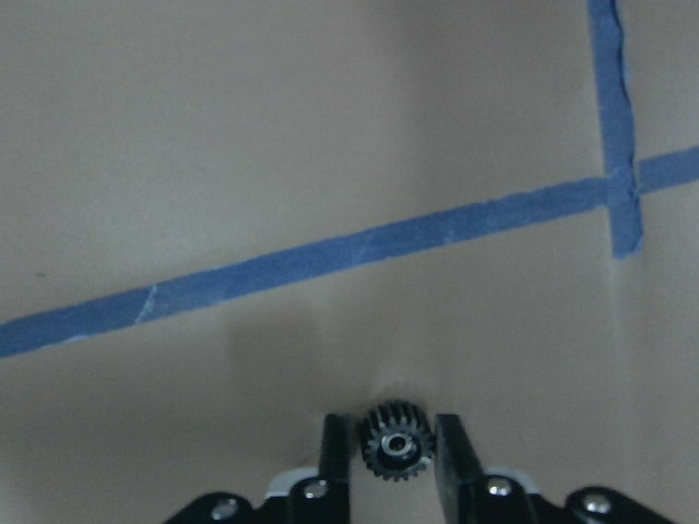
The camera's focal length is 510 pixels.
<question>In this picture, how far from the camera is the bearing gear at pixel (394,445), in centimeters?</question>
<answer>15.6 centimeters</answer>
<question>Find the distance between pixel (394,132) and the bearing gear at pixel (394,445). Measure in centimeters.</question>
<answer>9.3 centimeters</answer>
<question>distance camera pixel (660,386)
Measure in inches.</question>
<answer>6.5 inches</answer>
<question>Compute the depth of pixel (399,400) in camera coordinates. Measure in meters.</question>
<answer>0.157 meters</answer>
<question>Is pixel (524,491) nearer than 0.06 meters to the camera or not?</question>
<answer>No</answer>
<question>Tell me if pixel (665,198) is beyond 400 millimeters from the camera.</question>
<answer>No</answer>
